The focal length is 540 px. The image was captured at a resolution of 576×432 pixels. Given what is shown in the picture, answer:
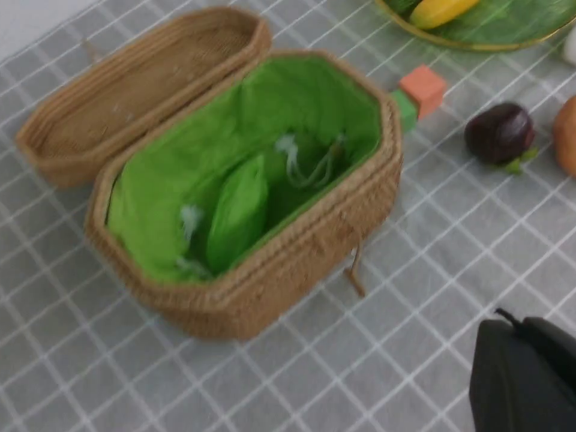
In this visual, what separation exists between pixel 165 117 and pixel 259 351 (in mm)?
230

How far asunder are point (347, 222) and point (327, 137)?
4.10 inches

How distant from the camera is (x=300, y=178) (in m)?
0.530

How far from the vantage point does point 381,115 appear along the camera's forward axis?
444mm

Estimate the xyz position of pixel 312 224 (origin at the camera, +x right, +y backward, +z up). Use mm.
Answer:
(19, -417, -7)

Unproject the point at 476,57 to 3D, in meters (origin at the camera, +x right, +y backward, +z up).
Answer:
(0.217, -0.626, 0.184)

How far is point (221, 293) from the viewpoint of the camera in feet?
1.302

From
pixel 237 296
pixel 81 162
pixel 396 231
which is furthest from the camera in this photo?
pixel 396 231

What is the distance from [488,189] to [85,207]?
16.55 inches

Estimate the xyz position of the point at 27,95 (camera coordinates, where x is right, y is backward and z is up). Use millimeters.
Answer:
(-310, -660, 144)

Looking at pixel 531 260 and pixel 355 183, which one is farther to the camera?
pixel 531 260

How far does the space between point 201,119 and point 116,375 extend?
24.7cm

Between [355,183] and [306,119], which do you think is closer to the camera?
[355,183]

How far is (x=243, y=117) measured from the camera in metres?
0.513

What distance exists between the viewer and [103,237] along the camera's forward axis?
1.415 feet

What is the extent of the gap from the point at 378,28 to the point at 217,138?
0.275 metres

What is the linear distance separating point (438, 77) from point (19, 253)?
0.469 m

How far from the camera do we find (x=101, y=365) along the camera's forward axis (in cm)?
50.6

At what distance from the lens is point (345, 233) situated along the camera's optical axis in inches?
18.72

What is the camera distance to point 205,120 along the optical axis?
492 mm

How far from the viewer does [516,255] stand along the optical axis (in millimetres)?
516

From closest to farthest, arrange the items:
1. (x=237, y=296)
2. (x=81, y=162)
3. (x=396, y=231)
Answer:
(x=237, y=296) → (x=81, y=162) → (x=396, y=231)

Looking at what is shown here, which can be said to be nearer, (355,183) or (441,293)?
(355,183)
